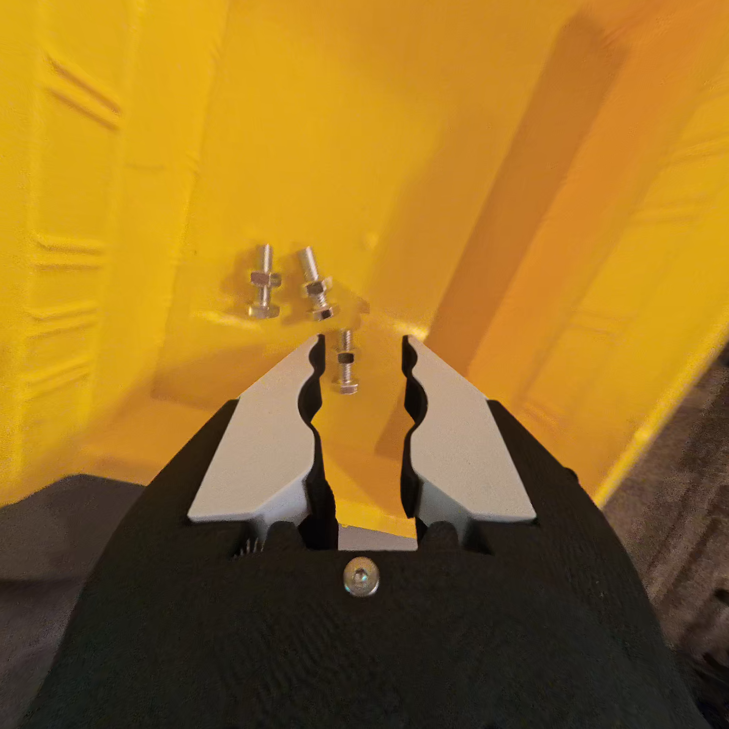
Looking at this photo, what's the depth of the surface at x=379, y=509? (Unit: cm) 17.2 cm.
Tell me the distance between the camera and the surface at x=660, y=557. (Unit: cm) 133.8 cm.
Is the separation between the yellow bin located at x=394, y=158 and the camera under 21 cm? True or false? True.
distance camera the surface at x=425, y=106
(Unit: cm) 15.4 cm.
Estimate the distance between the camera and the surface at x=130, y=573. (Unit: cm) 5.4 cm.
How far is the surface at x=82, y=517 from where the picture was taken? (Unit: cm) 21.0 cm.
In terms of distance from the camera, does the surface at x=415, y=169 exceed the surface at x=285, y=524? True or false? True.
